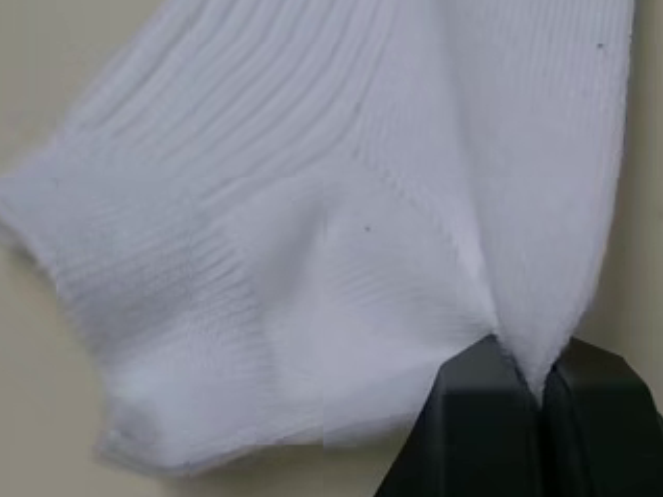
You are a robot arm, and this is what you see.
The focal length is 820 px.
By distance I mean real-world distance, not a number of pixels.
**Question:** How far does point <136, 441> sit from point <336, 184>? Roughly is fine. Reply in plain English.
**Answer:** 40 millimeters

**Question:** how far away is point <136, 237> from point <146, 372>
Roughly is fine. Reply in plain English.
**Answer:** Roughly 17 millimeters in a straight line.

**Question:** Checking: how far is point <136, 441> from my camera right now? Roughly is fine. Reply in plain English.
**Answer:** About 101 millimeters.

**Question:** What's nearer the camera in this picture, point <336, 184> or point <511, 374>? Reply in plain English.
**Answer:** It's point <511, 374>.

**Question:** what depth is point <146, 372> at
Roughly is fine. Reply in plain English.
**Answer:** Somewhere near 103 millimeters.

